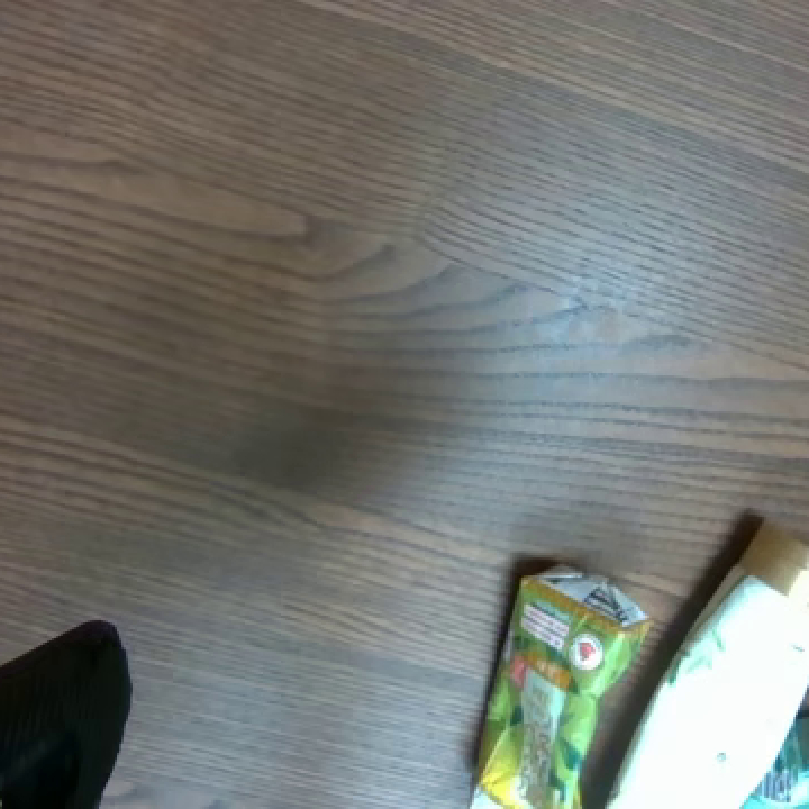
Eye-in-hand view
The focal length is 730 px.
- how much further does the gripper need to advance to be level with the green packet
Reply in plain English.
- That'd be 0.167 m.
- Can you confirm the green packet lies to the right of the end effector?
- yes
